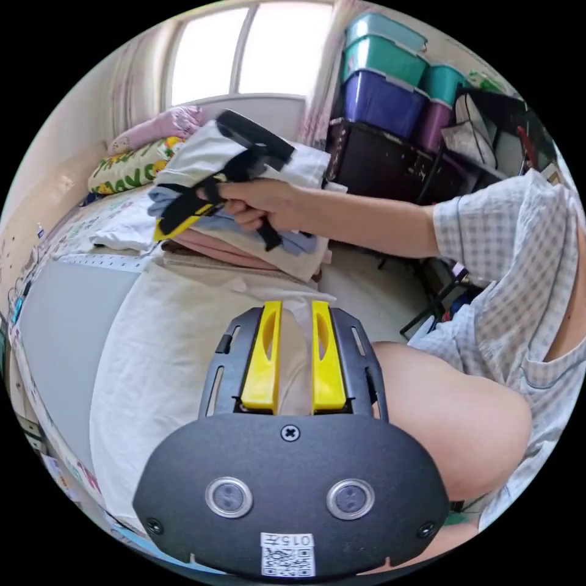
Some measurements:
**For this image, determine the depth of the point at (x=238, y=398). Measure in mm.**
Depth: 61 mm.

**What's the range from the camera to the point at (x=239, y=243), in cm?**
The depth is 32.3 cm.

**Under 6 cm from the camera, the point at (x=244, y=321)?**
No.

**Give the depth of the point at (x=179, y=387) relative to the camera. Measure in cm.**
Depth: 18.0 cm.

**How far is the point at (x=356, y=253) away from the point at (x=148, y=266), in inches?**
approx 52.1 in

